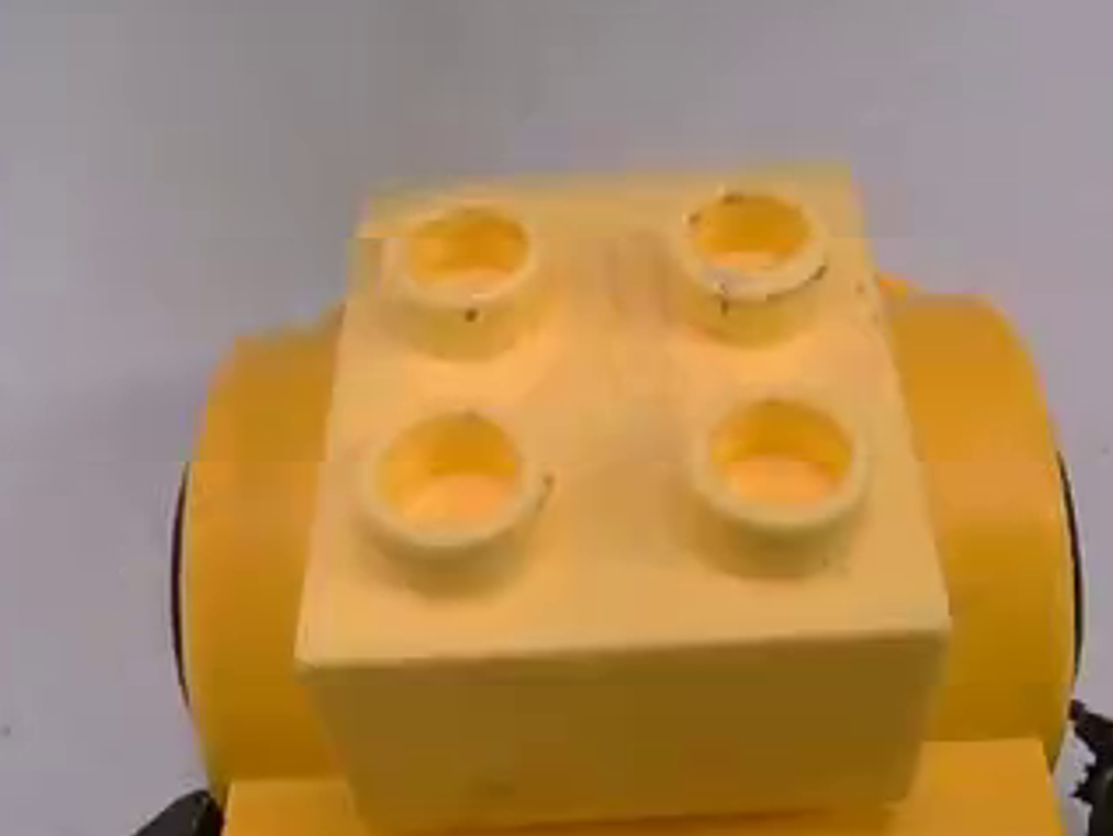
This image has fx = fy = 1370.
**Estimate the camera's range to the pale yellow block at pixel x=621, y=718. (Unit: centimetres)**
Approximately 6.9 cm

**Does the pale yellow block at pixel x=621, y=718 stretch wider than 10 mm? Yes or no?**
Yes

